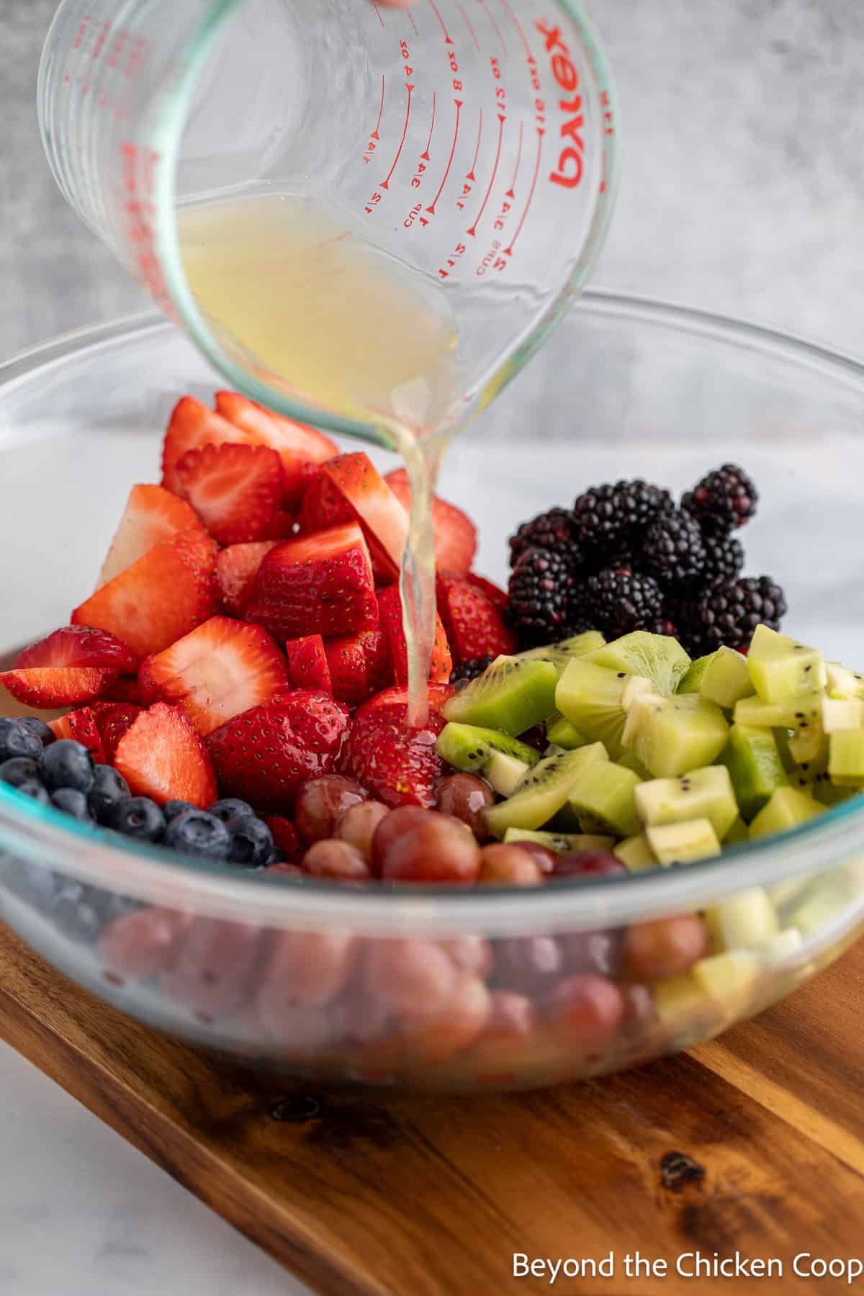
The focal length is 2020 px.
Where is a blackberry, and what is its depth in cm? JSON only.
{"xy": [731, 615], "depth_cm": 47.2}
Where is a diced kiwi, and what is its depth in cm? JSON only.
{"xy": [541, 790], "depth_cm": 38.5}
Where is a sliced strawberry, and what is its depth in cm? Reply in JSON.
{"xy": [215, 673], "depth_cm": 43.7}
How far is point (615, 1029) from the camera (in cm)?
33.6
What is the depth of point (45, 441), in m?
0.474
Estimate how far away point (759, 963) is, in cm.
34.0
